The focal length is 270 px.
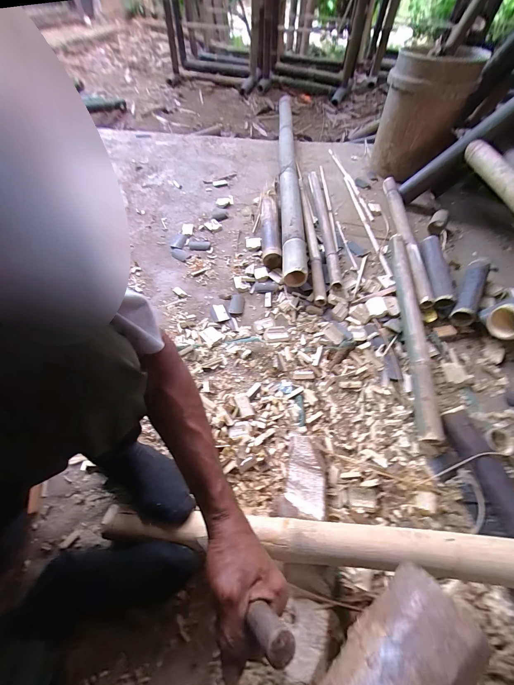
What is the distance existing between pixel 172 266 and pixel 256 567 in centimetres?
78.3

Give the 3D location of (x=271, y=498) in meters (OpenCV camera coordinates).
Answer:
(0.028, 0.297, 0.514)

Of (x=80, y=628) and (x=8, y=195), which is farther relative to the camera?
(x=8, y=195)

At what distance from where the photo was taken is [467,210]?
1.027 meters

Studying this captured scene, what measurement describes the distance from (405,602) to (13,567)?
60.9 centimetres

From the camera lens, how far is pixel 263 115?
1.827 metres

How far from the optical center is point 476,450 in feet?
1.681

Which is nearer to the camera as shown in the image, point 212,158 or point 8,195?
point 8,195

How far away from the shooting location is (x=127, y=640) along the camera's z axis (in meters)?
0.410

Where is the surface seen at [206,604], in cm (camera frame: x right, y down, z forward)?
(-8.2, 42.2, 43.3)

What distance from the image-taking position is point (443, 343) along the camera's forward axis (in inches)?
27.56

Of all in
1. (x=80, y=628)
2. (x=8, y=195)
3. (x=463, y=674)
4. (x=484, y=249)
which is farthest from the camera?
(x=484, y=249)

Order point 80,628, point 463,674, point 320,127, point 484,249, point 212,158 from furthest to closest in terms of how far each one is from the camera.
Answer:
point 320,127
point 212,158
point 484,249
point 80,628
point 463,674

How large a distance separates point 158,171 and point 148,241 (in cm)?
42.0

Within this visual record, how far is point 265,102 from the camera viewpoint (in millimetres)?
1801

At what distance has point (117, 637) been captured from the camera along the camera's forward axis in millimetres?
410

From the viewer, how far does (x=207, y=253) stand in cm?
87.5

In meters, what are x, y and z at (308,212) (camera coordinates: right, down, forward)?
(0.182, -0.461, 0.958)

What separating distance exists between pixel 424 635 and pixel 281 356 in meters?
0.514

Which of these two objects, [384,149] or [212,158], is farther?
[212,158]

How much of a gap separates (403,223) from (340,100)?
5.474ft

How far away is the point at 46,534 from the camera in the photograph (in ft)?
1.564

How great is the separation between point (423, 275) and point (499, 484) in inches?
20.87
